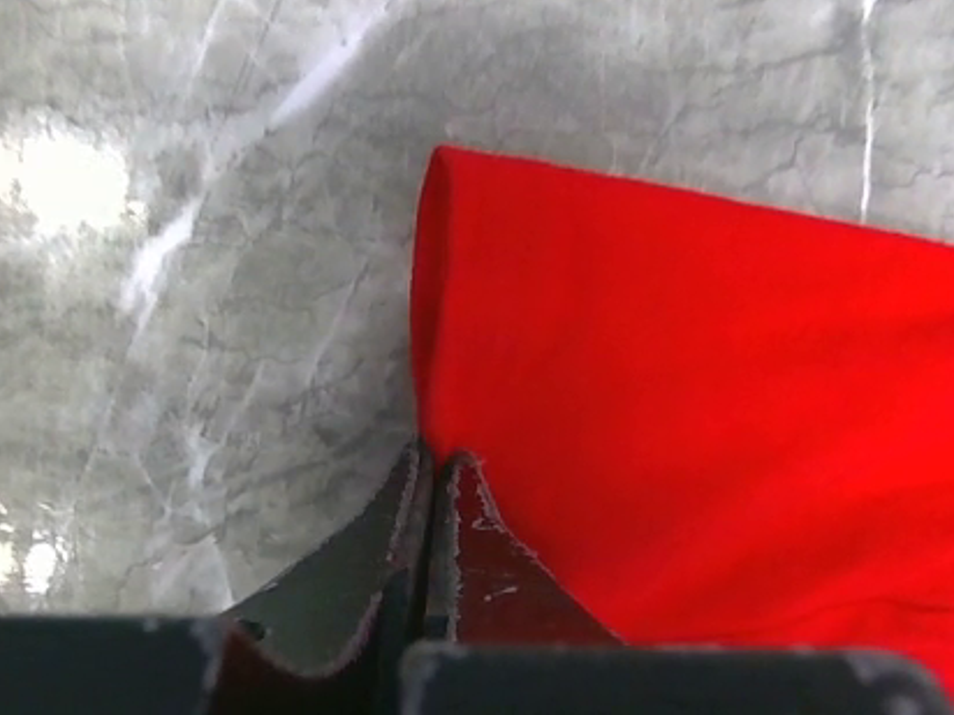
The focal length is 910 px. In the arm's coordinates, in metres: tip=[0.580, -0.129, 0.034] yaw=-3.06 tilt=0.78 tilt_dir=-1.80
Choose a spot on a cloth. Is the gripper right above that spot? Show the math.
Cloth: pixel (767, 429)
Spot straight below the gripper: (422, 447)
Gap right in the image ~ 0.068 m
Gap up in the image ~ 0.000 m
Image right, in the arm's axes = (cos(yaw), sin(yaw)) = (cos(-3.06), sin(-3.06)) = (-0.997, -0.082)
Image up, in the arm's axes = (-sin(yaw), cos(yaw)) = (0.082, -0.997)
Move = gap right * image right + gap up * image up = 0.068 * (-0.997, -0.082) + 0.000 * (0.082, -0.997) = (-0.068, -0.006) m
Goal = tip + move = (0.580, -0.129) + (-0.068, -0.006) = (0.512, -0.135) m
Length of the move = sqrt((-0.068)**2 + (-0.006)**2) = 0.068 m
Lined up (within 0.02 m)? 0.068 >= 0.02, so no
